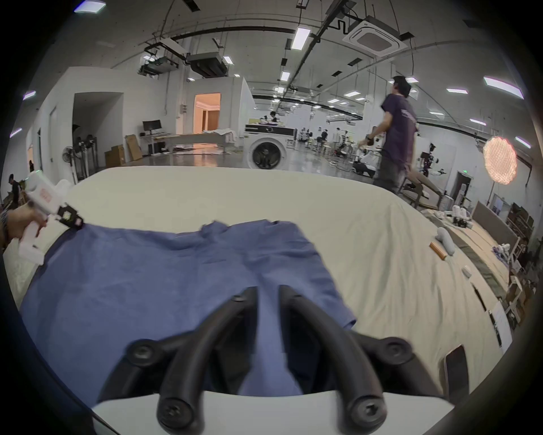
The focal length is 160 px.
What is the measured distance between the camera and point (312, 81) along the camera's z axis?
5983mm

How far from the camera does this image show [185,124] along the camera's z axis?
17.583 ft

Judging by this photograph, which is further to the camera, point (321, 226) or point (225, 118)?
point (225, 118)

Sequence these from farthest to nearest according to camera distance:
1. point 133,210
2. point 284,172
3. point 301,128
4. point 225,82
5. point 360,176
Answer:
point 301,128 → point 225,82 → point 360,176 → point 284,172 → point 133,210

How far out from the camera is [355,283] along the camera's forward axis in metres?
0.227

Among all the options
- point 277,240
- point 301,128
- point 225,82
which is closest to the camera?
point 277,240

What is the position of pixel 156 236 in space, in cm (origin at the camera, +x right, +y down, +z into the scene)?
(-21.5, 3.4, 24.8)

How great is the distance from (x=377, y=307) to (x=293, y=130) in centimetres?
191.3

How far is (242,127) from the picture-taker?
243.75 inches

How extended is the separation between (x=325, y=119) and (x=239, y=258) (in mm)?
8335

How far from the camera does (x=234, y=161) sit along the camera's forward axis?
372.7 centimetres

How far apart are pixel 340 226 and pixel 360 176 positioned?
4.543 m

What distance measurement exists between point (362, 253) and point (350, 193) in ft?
1.339

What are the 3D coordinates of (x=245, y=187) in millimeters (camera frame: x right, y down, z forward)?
(-92, -104, 544)

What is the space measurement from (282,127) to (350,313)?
6.238ft

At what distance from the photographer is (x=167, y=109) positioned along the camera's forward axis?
4.386m

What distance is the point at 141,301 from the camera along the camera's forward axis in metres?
0.152

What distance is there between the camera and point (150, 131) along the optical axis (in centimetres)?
401.6

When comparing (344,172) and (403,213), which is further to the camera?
(344,172)

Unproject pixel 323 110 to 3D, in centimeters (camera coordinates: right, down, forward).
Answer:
(246.8, -513.2, 629.7)

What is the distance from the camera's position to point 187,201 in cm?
41.2

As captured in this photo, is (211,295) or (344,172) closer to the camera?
(211,295)

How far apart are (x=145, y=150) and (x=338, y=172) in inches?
252.62
